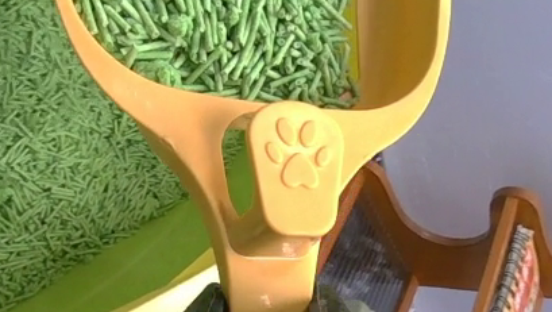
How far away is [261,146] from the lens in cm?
11.4

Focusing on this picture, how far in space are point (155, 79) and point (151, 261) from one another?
7.55 inches

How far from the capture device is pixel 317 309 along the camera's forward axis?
4.60 inches

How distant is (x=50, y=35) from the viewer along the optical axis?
12.32 inches

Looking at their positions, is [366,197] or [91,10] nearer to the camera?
[91,10]

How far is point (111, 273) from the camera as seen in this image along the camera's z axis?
31.2 cm

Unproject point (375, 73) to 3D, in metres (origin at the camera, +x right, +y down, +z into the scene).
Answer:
(0.028, -0.022, 0.165)

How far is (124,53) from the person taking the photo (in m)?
0.143

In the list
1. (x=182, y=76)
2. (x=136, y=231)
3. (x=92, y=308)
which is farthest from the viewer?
(x=136, y=231)

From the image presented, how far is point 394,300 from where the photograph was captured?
2.045 feet

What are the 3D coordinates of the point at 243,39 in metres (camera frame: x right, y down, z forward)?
(-0.008, -0.029, 0.156)

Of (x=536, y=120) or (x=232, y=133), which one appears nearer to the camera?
(x=232, y=133)

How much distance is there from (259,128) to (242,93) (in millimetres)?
40

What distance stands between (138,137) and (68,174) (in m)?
0.055

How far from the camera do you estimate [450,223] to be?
0.635 metres

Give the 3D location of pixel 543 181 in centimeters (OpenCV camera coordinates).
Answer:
(26.4, 2.5, 56.8)

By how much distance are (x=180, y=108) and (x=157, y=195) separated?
234mm

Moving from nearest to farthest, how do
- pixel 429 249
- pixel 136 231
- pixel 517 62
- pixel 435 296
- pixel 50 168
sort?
1. pixel 50 168
2. pixel 136 231
3. pixel 517 62
4. pixel 429 249
5. pixel 435 296

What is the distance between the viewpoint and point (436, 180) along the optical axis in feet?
2.064

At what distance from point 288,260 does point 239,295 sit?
0.042 ft

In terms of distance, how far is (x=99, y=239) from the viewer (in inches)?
12.84

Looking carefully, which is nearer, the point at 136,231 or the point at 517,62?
the point at 136,231

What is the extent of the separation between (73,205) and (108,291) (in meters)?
0.051
